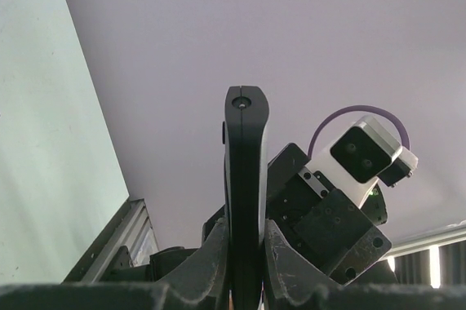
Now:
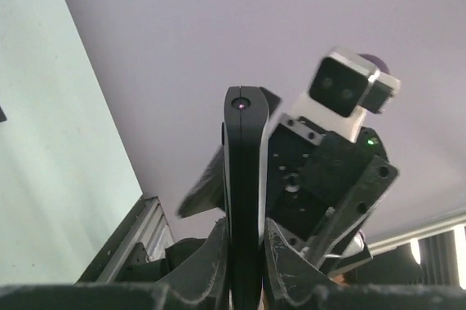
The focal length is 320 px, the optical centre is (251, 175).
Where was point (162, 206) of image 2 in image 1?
[148, 209]
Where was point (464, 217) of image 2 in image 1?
[441, 237]
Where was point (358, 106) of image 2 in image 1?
moved
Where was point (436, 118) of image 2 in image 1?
[421, 141]
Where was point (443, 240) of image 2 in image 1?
[418, 258]
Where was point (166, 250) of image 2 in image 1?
[152, 256]
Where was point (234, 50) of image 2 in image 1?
[231, 60]
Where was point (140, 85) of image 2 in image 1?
[135, 86]
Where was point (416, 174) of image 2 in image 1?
[399, 194]
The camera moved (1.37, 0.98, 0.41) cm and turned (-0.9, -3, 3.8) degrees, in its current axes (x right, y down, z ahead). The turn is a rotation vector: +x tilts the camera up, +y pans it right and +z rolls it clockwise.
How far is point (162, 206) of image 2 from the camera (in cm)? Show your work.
Same point in image 1: (148, 209)
Lens distortion: small
With the camera's turn undone = (148, 209) rotated by (0.9, 3, -3.8) degrees = (169, 210)
Disparity in x = 169 − 162 = 7 px, too small to triangulate
Depth ≈ 80.8 cm
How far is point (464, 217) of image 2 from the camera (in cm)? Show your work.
Same point in image 1: (441, 237)
Lens distortion: small
With the camera's turn undone = (441, 237) rotated by (0.9, 3, -3.8) degrees = (468, 220)
Disparity in x = 468 − 464 = 4 px, too small to triangulate
Depth ≈ 87.8 cm
